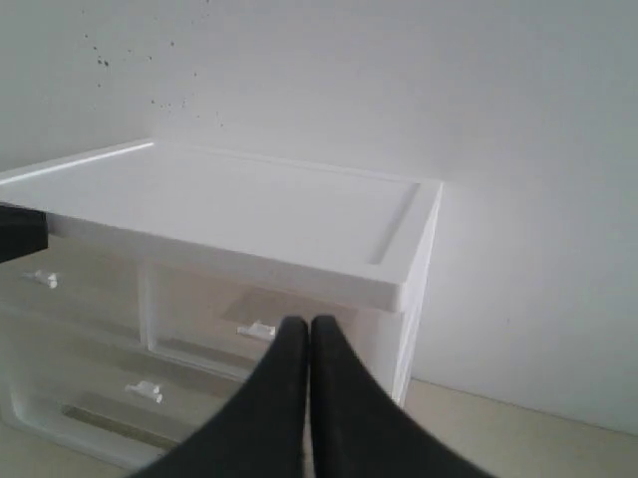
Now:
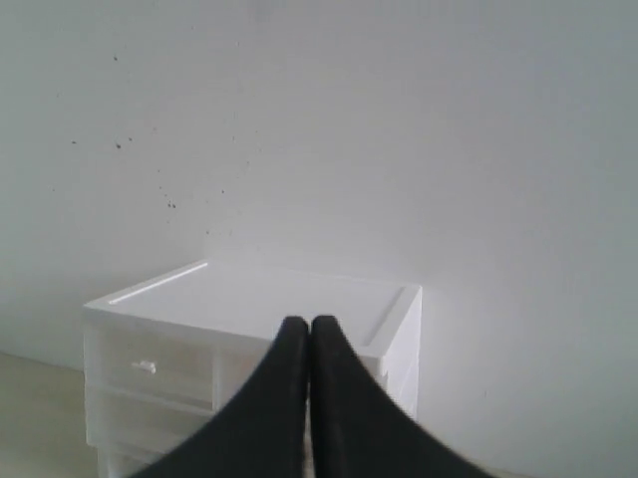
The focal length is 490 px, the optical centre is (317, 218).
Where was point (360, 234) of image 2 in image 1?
[362, 112]
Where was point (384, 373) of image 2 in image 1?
[402, 308]
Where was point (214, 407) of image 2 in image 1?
[143, 339]
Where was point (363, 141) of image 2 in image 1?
out of view
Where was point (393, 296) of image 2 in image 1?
[403, 197]
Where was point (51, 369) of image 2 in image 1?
out of view
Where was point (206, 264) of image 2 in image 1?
[152, 145]
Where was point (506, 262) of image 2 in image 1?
[564, 158]
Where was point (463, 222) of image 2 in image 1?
[510, 98]
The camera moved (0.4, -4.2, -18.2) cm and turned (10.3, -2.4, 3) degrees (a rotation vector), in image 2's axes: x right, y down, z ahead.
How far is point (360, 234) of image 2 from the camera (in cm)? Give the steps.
Same point in image 1: (362, 112)
Lens distortion: small
Without the rotation = (362, 112) rotated by (-10.3, 2.4, -3) degrees = (378, 199)
Shift in y = 199 - 234 = -35 px
Pixels from centre = 199 - 218 = -19 px
Depth = (focal length × move down - pixels from centre × move ahead) / shift = (490 × (-4.2) - (-19) × (-18.2)) / (-35) = (-2058 - 345.8) / (-35) = -2403.8 / (-35) = 68.7 cm
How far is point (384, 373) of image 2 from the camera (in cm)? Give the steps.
Same point in image 1: (402, 308)
Lens distortion: small
Without the rotation = (402, 308) rotated by (-10.3, 2.4, -3) degrees = (436, 399)
Shift in x = 436 - 384 = 52 px
Pixels from centre = 436 - 317 = 119 px
Depth = (focal length × move right - pixels from centre × move ahead) / shift = (490 × 0.4 - 119 × (-18.2)) / 52 = (196 - (-2165.8)) / 52 = 2361.8 / 52 = 45.4 cm
